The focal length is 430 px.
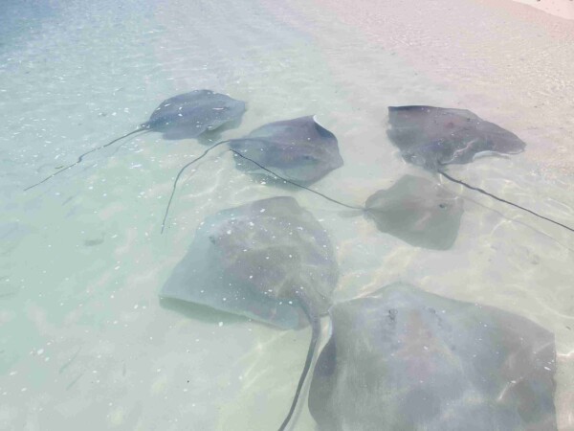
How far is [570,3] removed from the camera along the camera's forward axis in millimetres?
10109

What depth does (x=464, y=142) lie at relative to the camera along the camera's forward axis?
18.2 ft

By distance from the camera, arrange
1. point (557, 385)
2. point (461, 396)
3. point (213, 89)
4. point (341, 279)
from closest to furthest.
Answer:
point (461, 396)
point (557, 385)
point (341, 279)
point (213, 89)

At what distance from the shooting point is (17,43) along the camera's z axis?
9.81 m

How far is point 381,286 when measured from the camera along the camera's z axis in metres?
4.30

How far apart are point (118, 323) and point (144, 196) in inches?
73.6

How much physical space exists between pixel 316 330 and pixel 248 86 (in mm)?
5506

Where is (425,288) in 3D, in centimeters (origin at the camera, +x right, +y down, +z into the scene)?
(136, 72, 428)

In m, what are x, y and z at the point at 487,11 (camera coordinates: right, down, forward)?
(4.75, -4.84, 10.27)

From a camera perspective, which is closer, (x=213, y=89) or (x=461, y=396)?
(x=461, y=396)

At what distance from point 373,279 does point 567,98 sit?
16.7 ft

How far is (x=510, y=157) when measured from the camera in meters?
5.71

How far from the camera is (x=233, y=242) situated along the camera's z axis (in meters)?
4.16

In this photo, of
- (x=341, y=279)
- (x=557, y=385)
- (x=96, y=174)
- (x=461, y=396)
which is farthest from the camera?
(x=96, y=174)

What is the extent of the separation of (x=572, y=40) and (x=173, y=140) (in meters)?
8.04

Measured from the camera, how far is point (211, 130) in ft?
21.1

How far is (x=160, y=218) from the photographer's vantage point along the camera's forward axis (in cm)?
521

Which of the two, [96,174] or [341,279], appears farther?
[96,174]

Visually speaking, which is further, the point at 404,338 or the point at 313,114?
the point at 313,114

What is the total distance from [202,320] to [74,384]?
1190 mm

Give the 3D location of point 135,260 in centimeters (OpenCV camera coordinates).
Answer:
(-166, 49, 476)

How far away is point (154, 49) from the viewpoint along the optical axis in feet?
30.6

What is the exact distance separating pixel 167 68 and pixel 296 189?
4.74 metres
